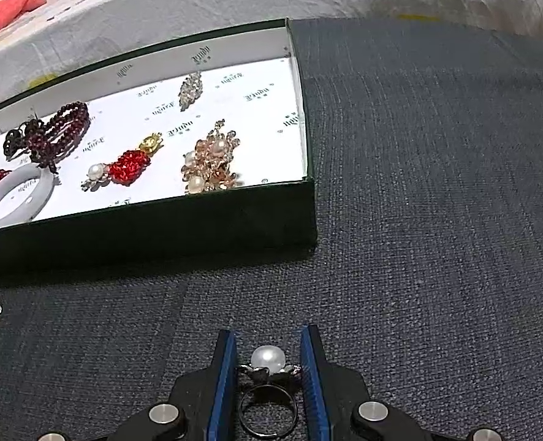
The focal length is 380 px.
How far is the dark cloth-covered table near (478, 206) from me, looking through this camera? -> approx. 157 millimeters
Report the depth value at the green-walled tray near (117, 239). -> approx. 153 millimeters
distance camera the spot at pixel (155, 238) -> approx. 153 millimeters
